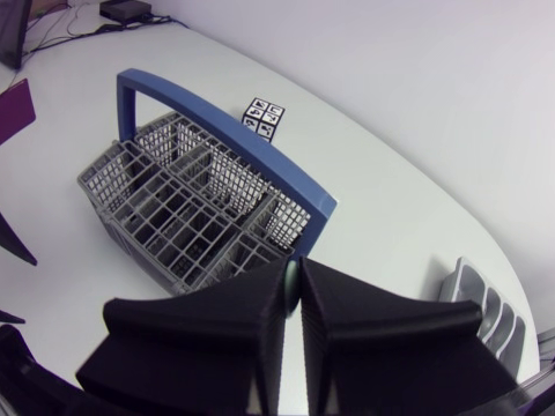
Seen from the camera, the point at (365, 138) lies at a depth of 58 centimeters.
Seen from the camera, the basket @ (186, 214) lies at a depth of 23 centimeters.
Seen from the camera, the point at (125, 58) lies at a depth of 52 centimeters.
